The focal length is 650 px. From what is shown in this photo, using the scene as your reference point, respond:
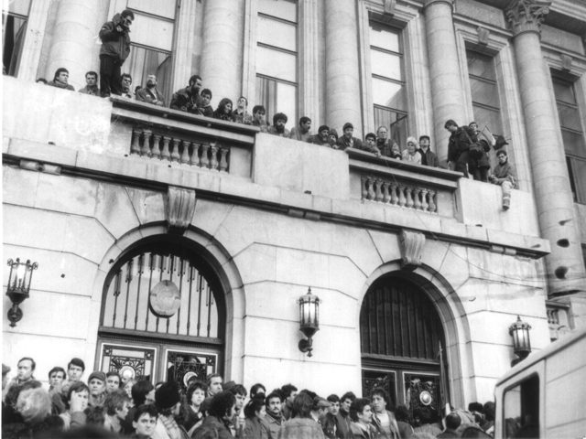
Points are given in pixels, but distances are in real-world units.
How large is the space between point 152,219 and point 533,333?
8.12 meters

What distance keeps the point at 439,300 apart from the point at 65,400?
320 inches

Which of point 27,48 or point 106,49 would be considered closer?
point 106,49

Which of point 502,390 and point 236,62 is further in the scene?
point 236,62

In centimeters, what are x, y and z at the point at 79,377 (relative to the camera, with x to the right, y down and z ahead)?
(-283, 209, 866)

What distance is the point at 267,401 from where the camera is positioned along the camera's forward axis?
29.3ft

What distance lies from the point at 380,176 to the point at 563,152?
38.6 feet

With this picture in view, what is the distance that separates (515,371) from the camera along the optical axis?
5.07 m

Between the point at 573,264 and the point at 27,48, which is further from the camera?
the point at 573,264

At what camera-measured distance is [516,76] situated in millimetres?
23406

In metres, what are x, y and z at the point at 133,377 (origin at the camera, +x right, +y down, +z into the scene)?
(-2.61, 2.58, 10.66)

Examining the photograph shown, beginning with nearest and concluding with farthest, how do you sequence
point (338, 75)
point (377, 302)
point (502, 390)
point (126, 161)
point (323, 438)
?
1. point (502, 390)
2. point (323, 438)
3. point (126, 161)
4. point (377, 302)
5. point (338, 75)

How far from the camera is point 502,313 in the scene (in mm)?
13359

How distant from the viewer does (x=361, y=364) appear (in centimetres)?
1241

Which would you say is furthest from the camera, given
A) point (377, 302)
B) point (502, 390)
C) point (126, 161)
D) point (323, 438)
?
point (377, 302)

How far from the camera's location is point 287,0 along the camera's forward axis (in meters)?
20.1

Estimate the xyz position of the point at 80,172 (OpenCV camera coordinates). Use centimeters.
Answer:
(-349, -77, 1071)

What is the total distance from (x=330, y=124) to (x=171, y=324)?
8768 millimetres

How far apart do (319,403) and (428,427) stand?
1663mm

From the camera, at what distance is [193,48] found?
59.1 feet

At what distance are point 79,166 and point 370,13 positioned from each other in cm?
1348

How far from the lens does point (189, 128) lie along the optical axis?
11836 mm

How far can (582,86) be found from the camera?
2480 cm
